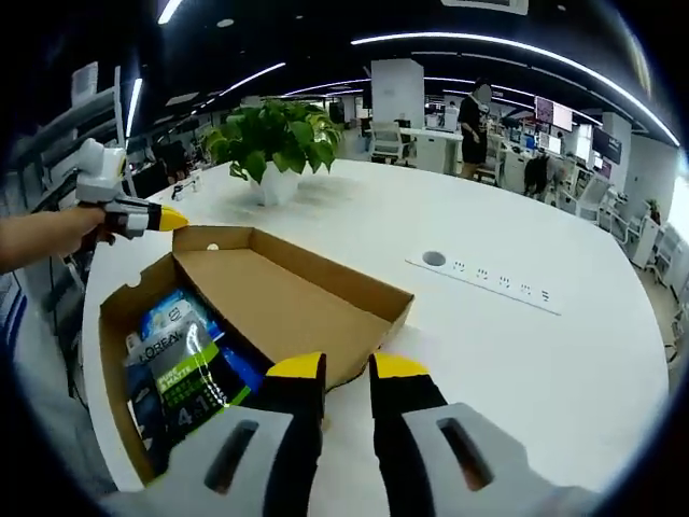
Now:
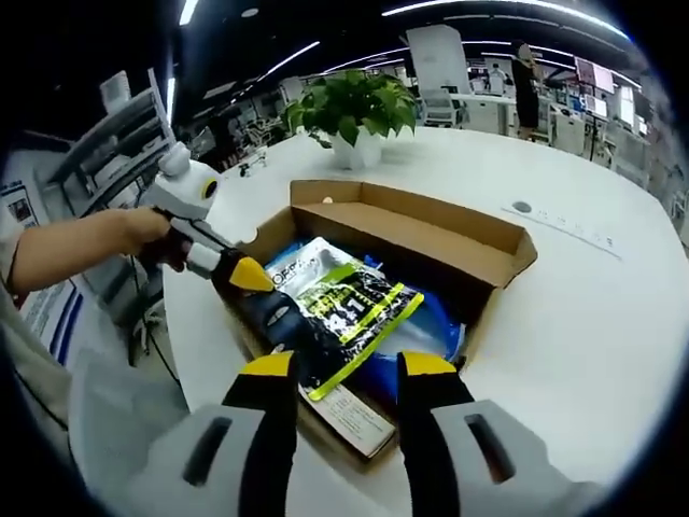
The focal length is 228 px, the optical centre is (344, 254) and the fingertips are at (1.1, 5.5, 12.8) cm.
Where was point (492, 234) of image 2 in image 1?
[373, 299]
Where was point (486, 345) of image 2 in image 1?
[337, 427]
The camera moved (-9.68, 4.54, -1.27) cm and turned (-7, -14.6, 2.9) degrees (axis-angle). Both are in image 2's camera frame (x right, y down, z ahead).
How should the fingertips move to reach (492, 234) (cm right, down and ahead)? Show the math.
Same point in image 1: (373, 299)
Lens distortion: too large to triangulate
Depth ≈ 25.7 cm
Right of the camera ≈ 19.7 cm
Down from the camera ≈ -2.7 cm
Offset = (right, down, depth) - fingertips = (19.7, -2.7, 25.7) - (1.1, 5.5, 12.8) = (18.6, -8.2, 12.9) cm
Between the fingers? no
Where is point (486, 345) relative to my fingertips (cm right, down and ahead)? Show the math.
Same point in image 1: (337, 427)
Lens distortion: too large to triangulate
Depth ≈ 18.5 cm
Right of the camera ≈ 14.3 cm
Down from the camera ≈ 9.2 cm
Offset = (right, down, depth) - fingertips = (14.3, 9.2, 18.5) - (1.1, 5.5, 12.8) = (13.2, 3.7, 5.7) cm
Between the fingers? no
